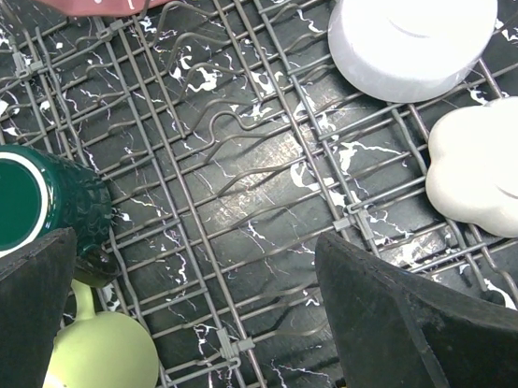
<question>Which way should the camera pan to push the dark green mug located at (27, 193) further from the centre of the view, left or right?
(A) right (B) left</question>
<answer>A</answer>
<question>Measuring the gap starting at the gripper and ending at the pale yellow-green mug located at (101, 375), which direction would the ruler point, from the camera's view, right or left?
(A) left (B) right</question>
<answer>A</answer>
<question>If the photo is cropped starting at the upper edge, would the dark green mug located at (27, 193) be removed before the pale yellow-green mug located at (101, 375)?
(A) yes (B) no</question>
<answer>A</answer>
